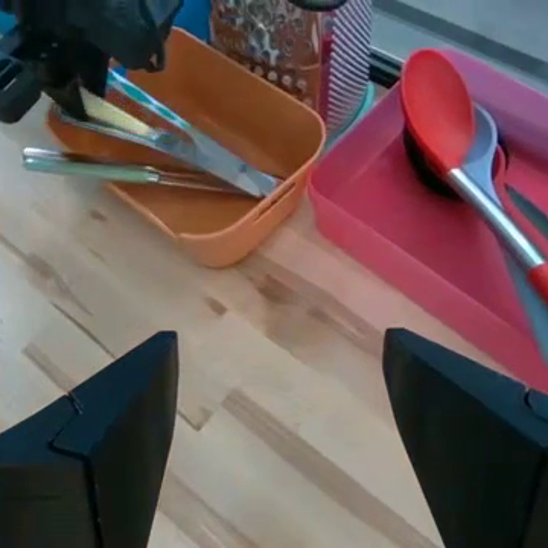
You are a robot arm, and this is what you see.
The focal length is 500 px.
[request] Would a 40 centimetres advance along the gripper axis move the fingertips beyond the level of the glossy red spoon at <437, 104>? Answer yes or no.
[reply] Yes.
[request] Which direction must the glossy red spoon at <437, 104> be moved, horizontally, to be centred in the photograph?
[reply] Left.
